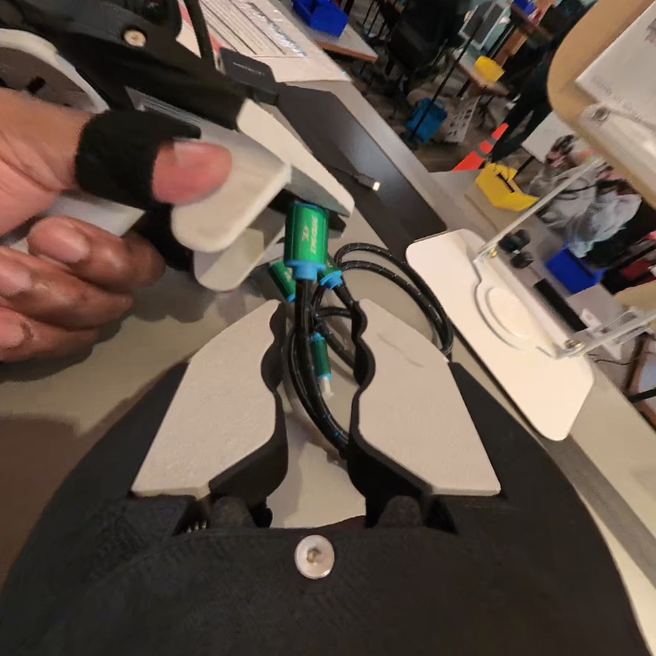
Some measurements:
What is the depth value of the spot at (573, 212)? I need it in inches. Approximately 68.9 inches
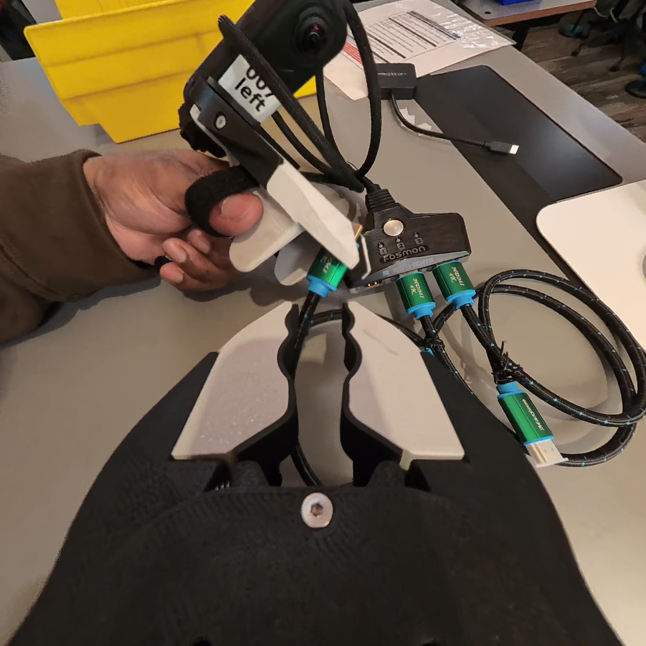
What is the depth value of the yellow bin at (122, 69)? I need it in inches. Approximately 10.4 inches
